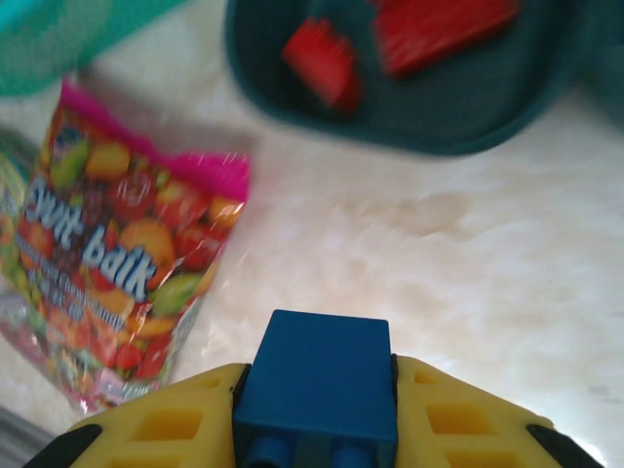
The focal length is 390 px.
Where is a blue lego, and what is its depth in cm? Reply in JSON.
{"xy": [317, 407], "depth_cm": 7.4}
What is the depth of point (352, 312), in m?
0.25
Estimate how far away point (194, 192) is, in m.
0.26
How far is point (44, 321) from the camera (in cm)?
29.8
